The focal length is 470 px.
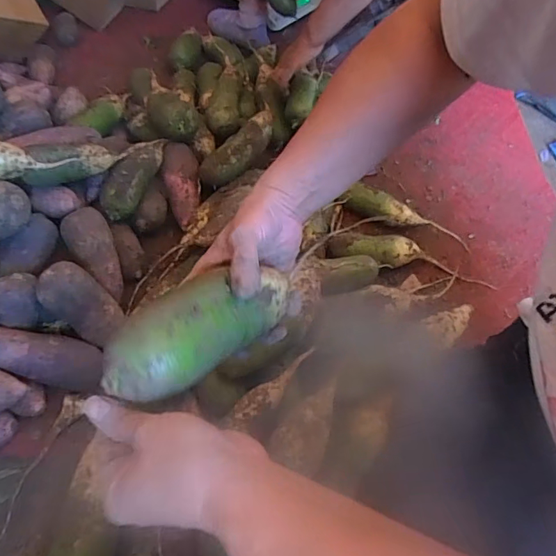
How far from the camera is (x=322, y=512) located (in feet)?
0.756

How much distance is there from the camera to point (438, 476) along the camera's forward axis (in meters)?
0.617

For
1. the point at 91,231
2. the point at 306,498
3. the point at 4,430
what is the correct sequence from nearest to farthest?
the point at 306,498 < the point at 4,430 < the point at 91,231

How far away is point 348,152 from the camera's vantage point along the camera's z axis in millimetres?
377

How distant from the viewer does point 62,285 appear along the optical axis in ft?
2.085

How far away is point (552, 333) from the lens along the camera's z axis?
0.253 metres

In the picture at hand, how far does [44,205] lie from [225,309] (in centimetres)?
54.3

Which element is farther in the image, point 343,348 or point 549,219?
point 549,219

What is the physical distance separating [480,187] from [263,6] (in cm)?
69.3

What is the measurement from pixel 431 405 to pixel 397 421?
0.054 metres

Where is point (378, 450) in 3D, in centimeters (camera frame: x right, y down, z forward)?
(12.7, 21.6, 62.3)

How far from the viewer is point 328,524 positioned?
22.2 cm

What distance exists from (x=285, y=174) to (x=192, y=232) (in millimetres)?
440

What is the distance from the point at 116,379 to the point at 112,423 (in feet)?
0.105

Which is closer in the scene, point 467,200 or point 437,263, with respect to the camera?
point 437,263

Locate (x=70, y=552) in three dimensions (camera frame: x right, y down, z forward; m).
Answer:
(-0.224, 0.292, 0.540)

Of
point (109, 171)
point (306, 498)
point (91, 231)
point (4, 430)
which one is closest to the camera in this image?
point (306, 498)

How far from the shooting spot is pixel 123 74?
3.984ft

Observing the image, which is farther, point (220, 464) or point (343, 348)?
point (343, 348)

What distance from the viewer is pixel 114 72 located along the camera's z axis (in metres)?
1.209

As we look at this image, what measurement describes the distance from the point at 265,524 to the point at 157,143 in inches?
29.32

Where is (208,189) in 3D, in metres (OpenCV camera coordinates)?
(-0.129, -0.168, 0.868)

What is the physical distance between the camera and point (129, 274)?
0.783 m
